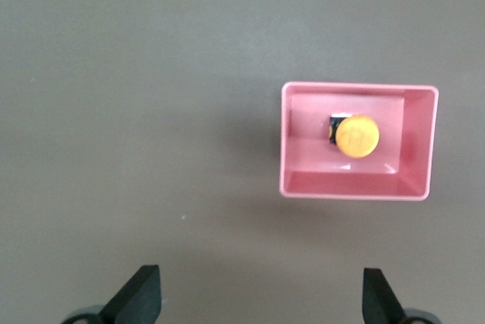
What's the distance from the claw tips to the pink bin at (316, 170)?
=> My estimate: 24.2 centimetres.
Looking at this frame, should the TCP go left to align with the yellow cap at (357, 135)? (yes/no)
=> no
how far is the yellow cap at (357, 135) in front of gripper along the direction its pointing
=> Around 15.4 centimetres forward.
